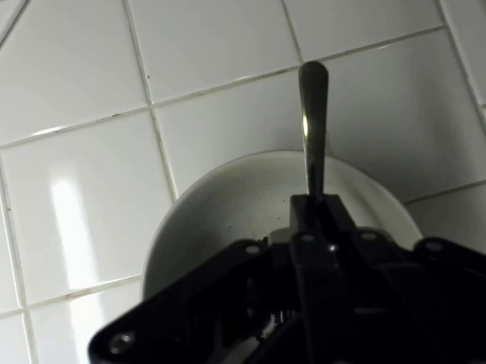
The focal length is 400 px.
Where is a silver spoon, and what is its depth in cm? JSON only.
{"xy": [313, 74], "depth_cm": 16.7}
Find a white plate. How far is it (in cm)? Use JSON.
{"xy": [231, 208], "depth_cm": 23.7}
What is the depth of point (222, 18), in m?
0.29
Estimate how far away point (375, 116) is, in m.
0.27
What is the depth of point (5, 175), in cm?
27.6
